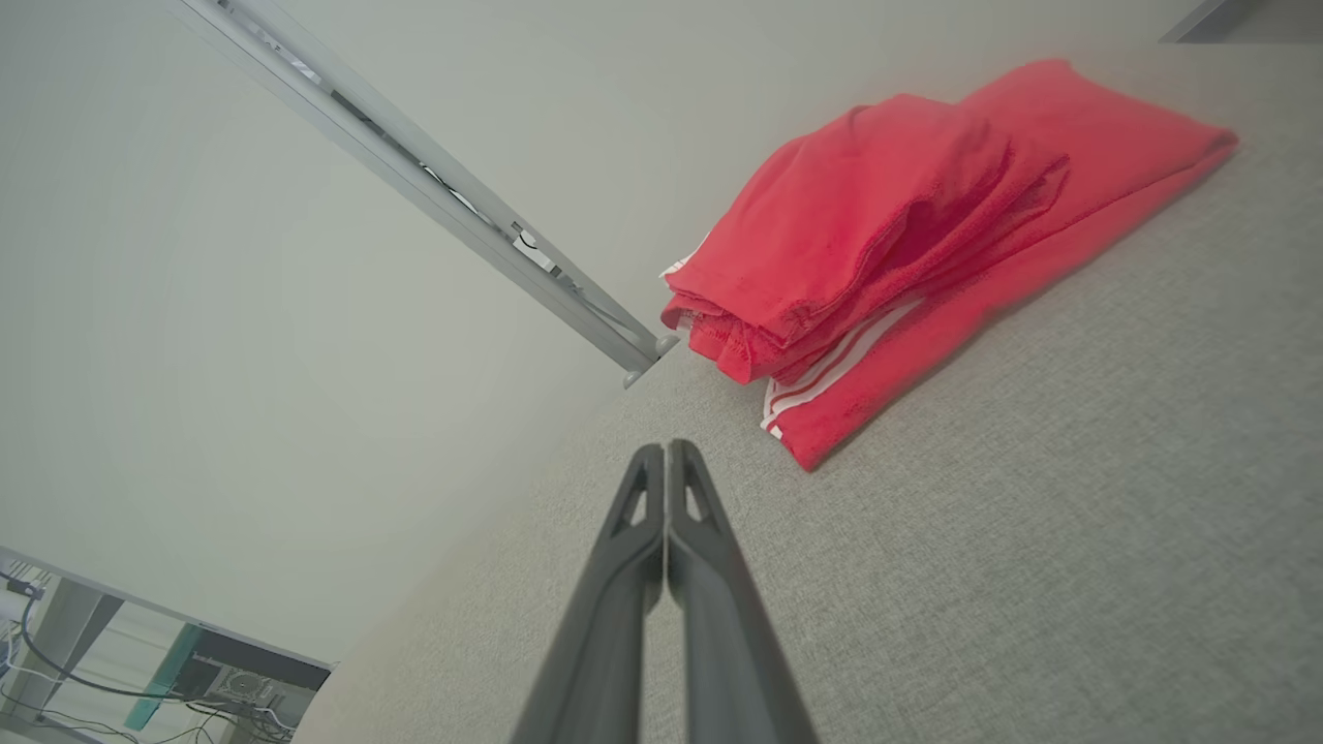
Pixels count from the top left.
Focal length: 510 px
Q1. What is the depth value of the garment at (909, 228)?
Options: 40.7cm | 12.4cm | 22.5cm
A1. 22.5cm

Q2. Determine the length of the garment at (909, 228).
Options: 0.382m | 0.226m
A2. 0.226m

